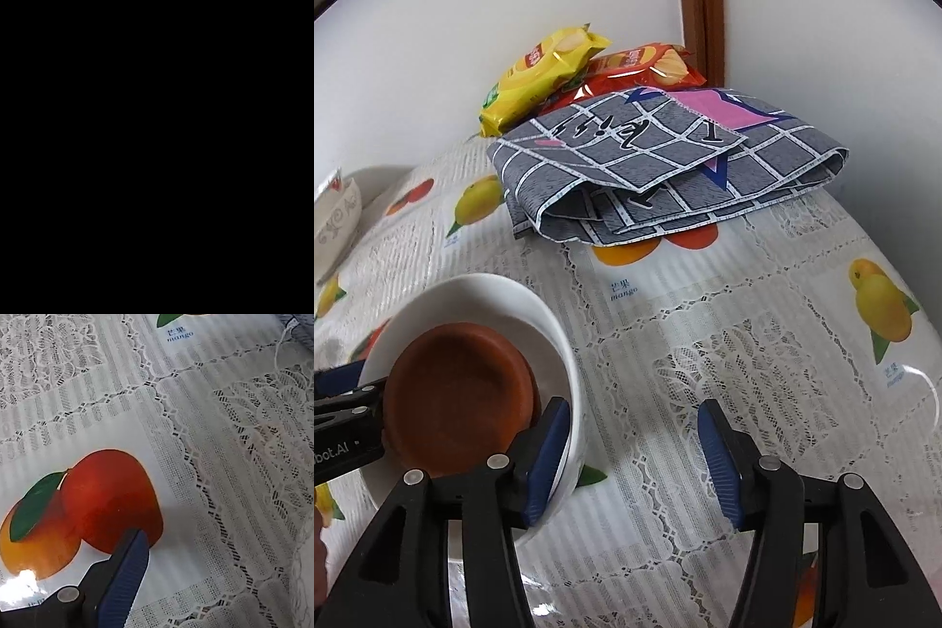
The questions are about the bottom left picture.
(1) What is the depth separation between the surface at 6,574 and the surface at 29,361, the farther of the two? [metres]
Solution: 0.039 meters.
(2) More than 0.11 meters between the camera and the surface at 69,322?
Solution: Yes.
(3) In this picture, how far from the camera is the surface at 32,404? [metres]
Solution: 0.163 meters.
